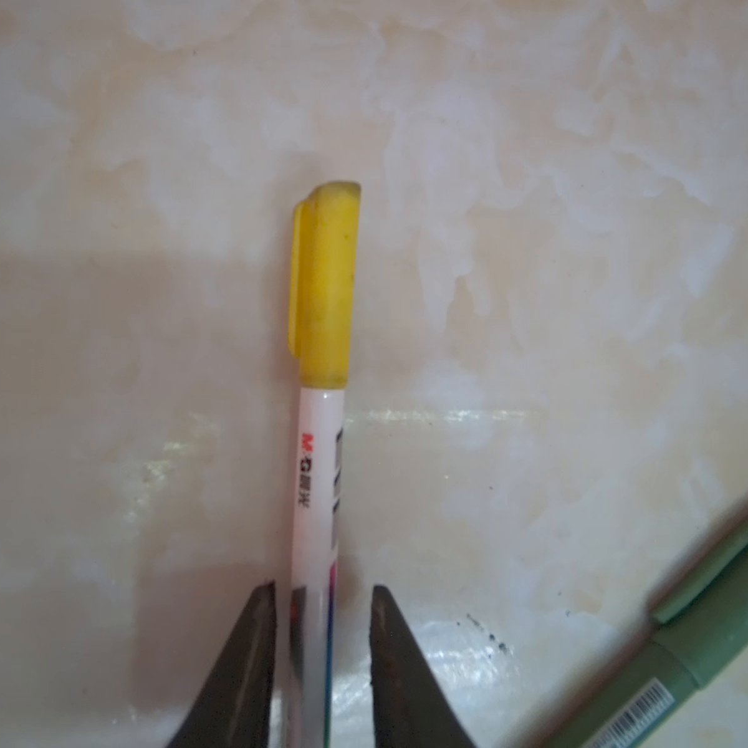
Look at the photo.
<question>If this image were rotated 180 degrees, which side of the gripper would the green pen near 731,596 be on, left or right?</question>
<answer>left</answer>
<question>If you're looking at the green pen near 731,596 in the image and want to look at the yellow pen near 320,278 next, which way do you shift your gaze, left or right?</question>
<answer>left</answer>
